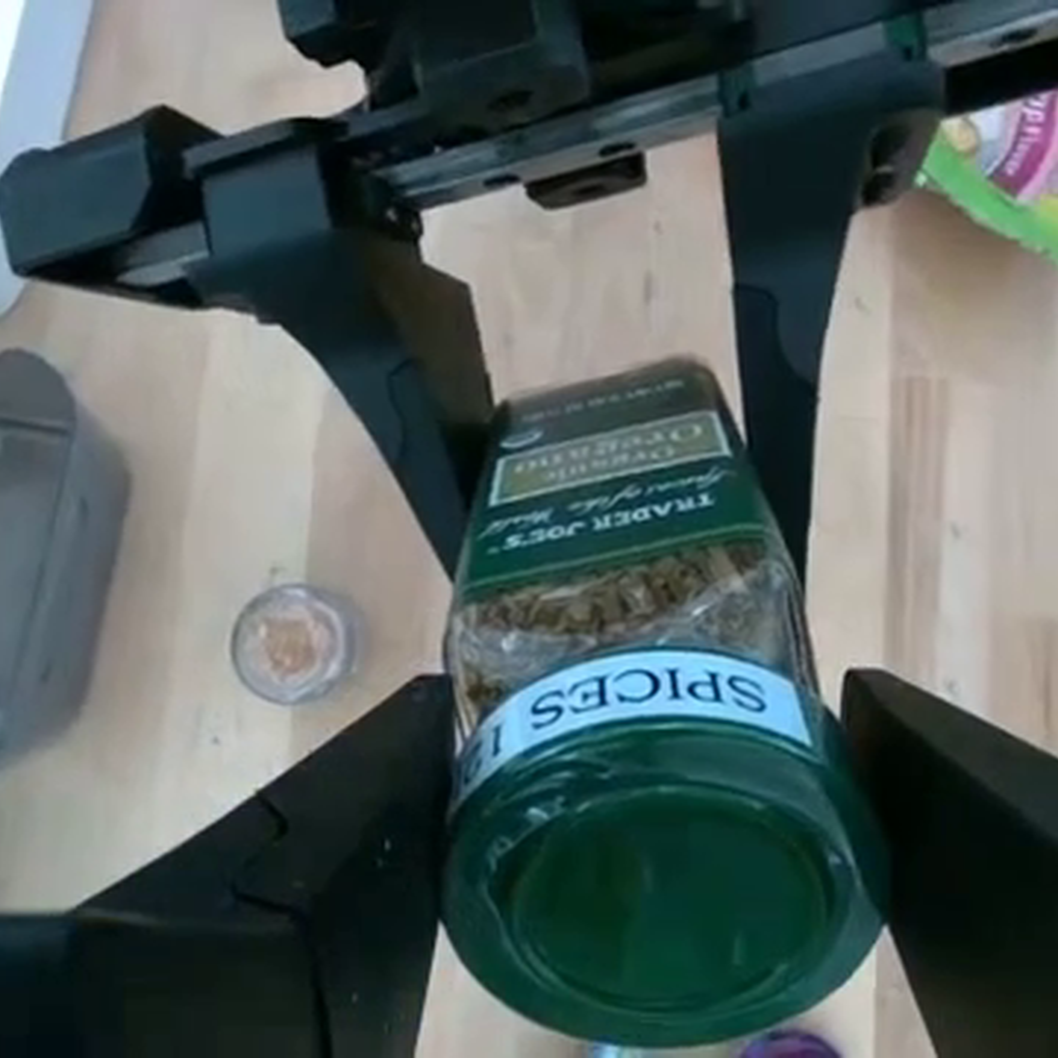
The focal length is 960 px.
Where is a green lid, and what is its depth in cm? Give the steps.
Position in the image: (668, 853)
Edge pixels: (446, 904), (882, 861)
Size in the image = sqrt((882 - 446)^2 + (904 - 861)^2) = 438 px
Actual size: about 4.0 cm
Depth = focal length * actual size / size in the image = 960 * 4.0 / 438 = 8.8 cm
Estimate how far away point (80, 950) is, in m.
0.036
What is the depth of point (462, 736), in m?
0.099
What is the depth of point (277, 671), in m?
0.304
